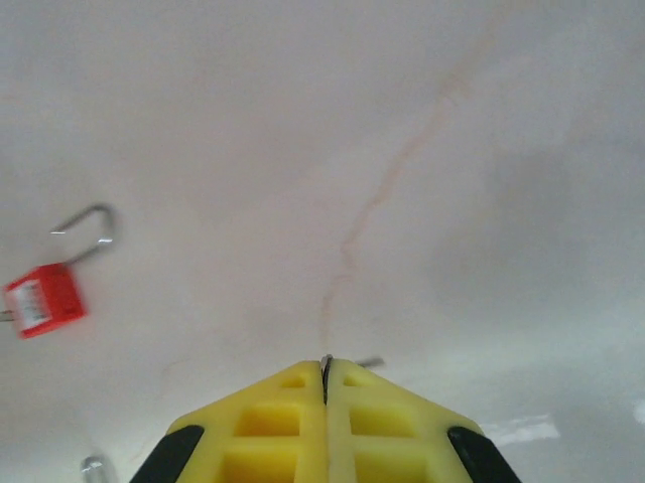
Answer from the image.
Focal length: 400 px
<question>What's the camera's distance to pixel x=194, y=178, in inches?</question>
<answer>8.0</answer>
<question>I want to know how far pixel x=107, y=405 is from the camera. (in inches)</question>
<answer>10.4</answer>
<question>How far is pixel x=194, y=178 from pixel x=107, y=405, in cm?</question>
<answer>17.3</answer>
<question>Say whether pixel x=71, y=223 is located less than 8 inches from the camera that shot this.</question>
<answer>no</answer>
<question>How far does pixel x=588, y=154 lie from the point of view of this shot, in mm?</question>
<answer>130</answer>
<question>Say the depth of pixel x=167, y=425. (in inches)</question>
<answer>9.4</answer>
